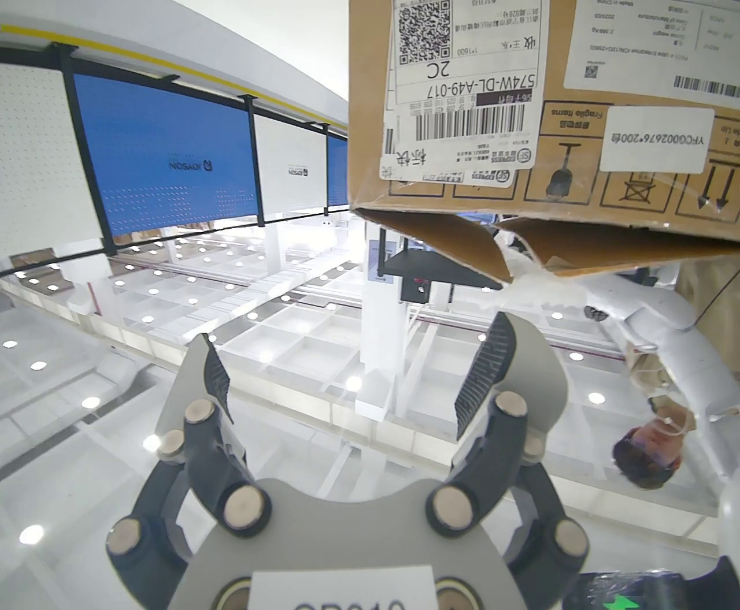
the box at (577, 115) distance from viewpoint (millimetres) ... 128
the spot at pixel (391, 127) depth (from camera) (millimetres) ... 154
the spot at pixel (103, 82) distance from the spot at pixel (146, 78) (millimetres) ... 239
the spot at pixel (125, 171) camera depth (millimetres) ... 1528
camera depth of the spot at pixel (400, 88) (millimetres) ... 145
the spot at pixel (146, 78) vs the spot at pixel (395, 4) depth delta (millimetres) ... 1316
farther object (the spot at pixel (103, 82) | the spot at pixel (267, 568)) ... spot at pixel (103, 82)
